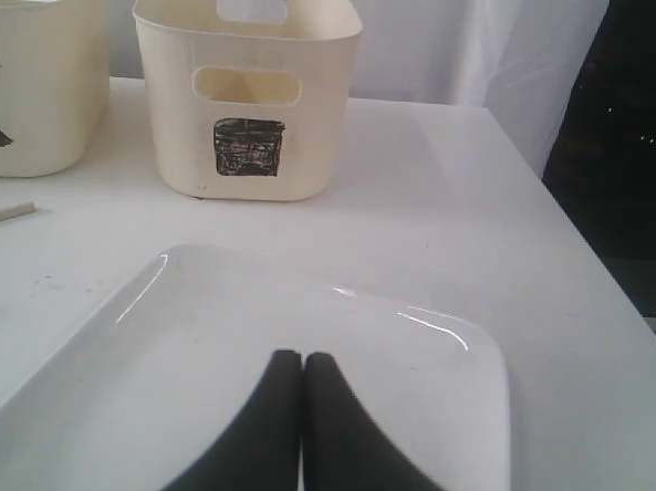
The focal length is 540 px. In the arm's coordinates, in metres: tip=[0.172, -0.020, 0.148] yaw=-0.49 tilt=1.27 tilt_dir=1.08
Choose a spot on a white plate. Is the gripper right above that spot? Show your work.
White plate: pixel (227, 333)
Where the gripper would land: below the picture
Offset right in the picture ≈ -0.041 m
Offset up in the picture ≈ 0.168 m
Picture right, in the arm's axes = (cos(yaw), sin(yaw)) = (cos(-0.49), sin(-0.49)) = (0.882, -0.471)
Picture up, in the arm's axes = (-sin(yaw), cos(yaw)) = (0.471, 0.882)
Move = offset right × picture right + offset up × picture up = -0.041 × (0.882, -0.471) + 0.168 × (0.471, 0.882) = (0.043, 0.167) m
Goal = tip + move = (0.172, -0.020) + (0.043, 0.167) = (0.215, 0.147) m
Distance to move = √(0.043² + 0.167²) = 0.172 m
Lined up (within 0.02 m)? 0.172 ≥ 0.02, so no
